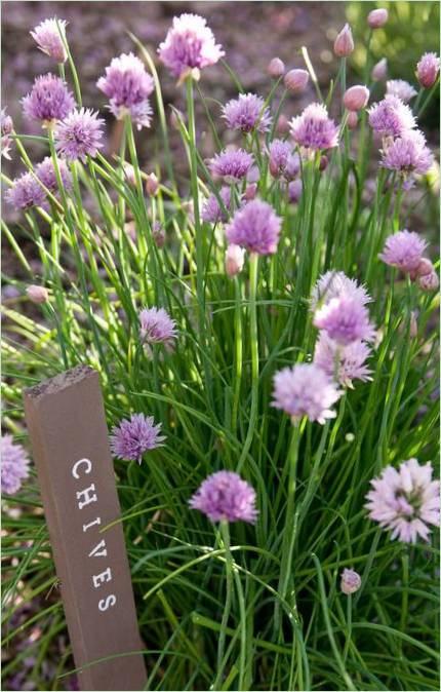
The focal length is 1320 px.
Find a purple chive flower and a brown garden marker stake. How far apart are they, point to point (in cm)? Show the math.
Purple chive flower: at (128, 88), depth ≈ 68.9 cm
Brown garden marker stake: at (85, 529), depth ≈ 71.7 cm
Gap across the image ≈ 23.5 cm
Depth gap = 71.7 − 68.9 = 2.8 cm
Distance = √(gap across the image² + depth gap²) = √(23.5² + 2.8²) = 23.7 cm
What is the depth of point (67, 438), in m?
0.686
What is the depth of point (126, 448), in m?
0.729
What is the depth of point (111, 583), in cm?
74.6
